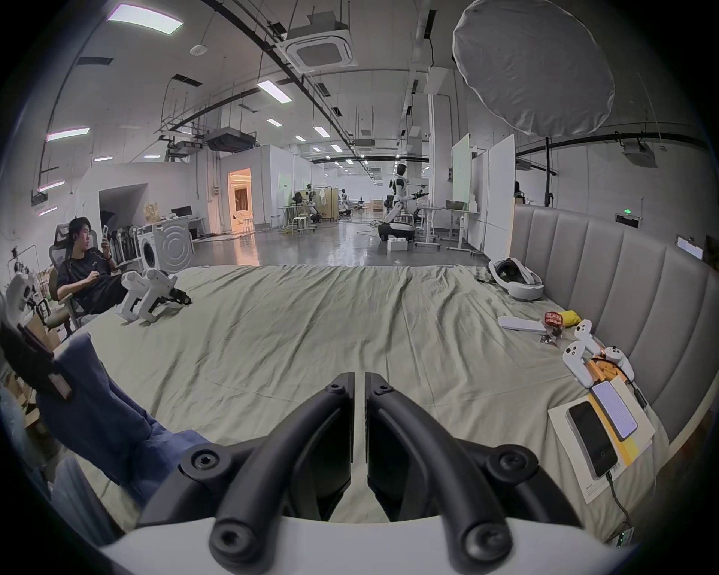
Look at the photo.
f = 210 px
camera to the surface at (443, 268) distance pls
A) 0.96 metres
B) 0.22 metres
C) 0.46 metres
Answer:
A
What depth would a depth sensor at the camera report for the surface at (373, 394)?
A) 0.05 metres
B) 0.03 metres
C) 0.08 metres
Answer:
C
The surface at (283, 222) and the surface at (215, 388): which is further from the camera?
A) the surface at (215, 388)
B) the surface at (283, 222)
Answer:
B
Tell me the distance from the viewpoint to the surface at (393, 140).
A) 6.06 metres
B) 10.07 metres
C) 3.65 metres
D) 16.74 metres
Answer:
A
